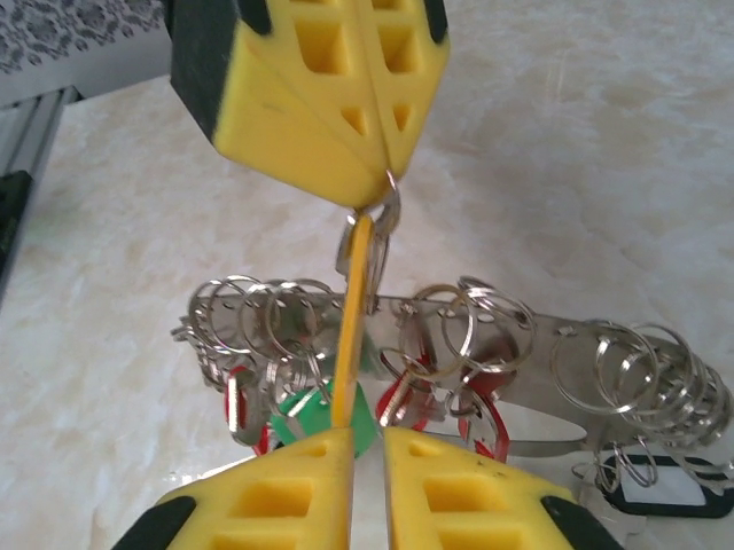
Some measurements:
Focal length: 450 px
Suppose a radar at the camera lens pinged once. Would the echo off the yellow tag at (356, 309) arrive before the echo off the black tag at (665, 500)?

yes

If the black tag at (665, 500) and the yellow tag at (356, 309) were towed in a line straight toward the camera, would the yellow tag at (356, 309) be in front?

yes

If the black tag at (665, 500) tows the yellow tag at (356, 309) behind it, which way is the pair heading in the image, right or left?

right

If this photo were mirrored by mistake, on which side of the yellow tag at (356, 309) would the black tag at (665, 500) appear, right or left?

left

